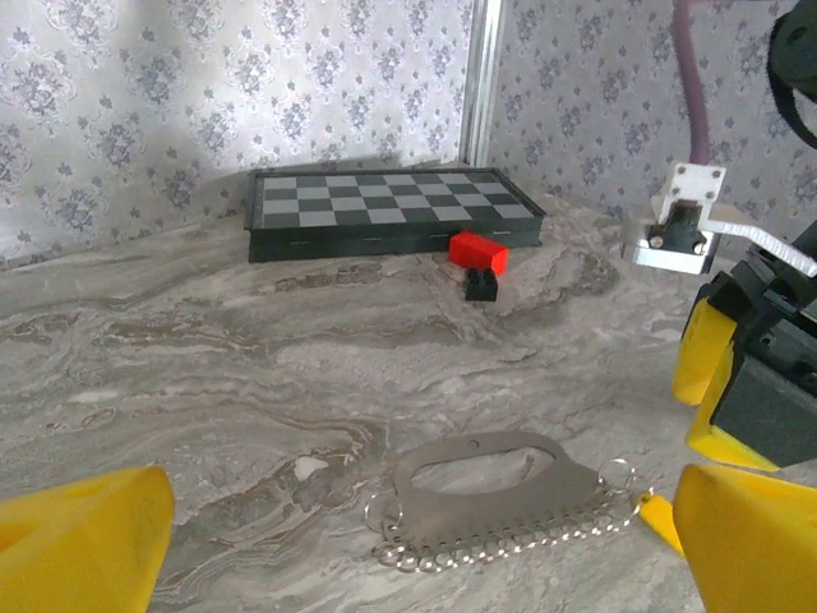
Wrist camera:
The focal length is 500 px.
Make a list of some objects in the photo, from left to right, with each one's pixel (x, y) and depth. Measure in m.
1. black chessboard box: [290, 216]; 0.567 m
2. metal chainmail scrubber: [421, 531]; 0.297 m
3. red block: [467, 249]; 0.560 m
4. black toy brick: [480, 285]; 0.507 m

